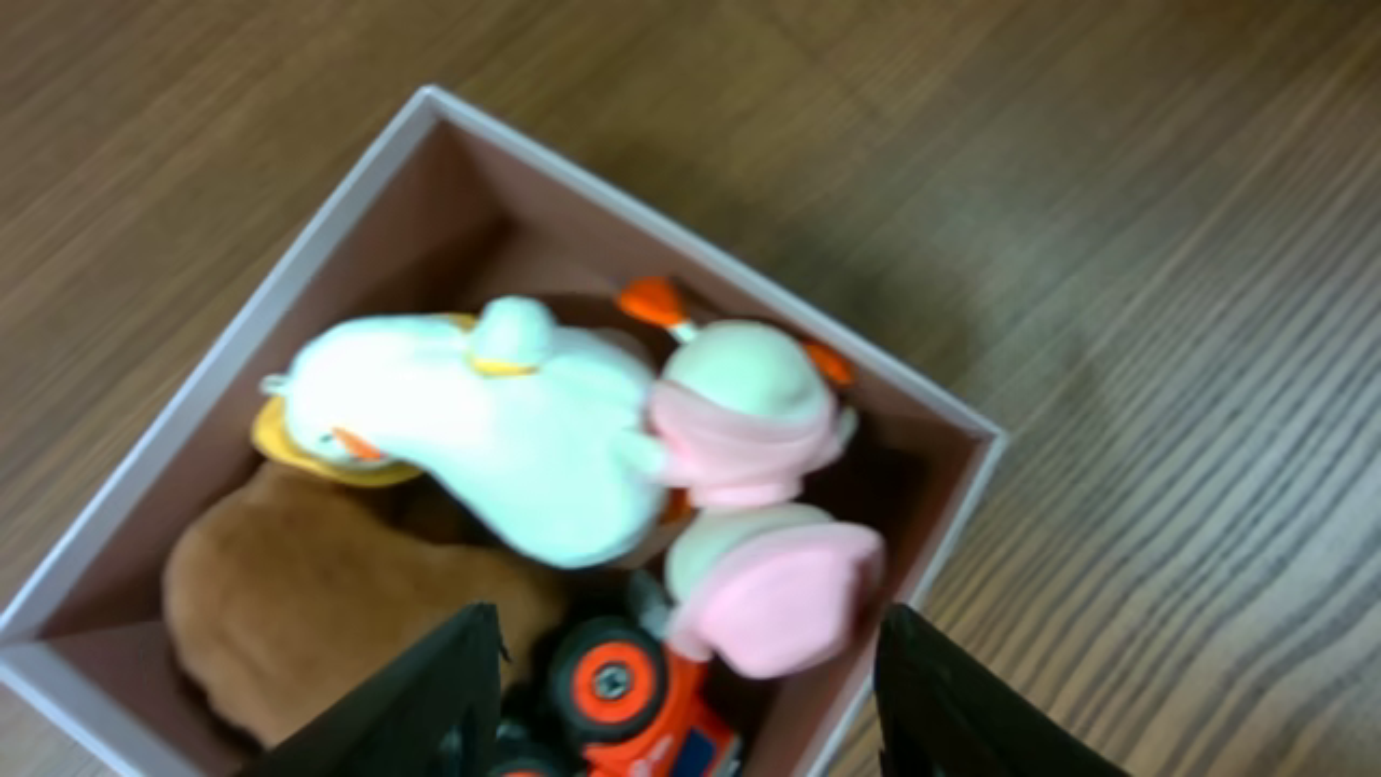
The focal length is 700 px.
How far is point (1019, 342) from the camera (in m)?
0.279
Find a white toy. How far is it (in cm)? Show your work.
Location: (497, 400)
Edges: (309, 343), (635, 469)
Size in the image = √((635 − 309)² + (469 − 343)²) = 350 px
Real size ≈ 10.4 cm
Distance from the camera = focal length × real size ÷ size in the image = 700 × 10.4 ÷ 350 = 20.8 cm
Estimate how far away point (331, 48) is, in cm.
30.8
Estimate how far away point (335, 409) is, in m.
0.204
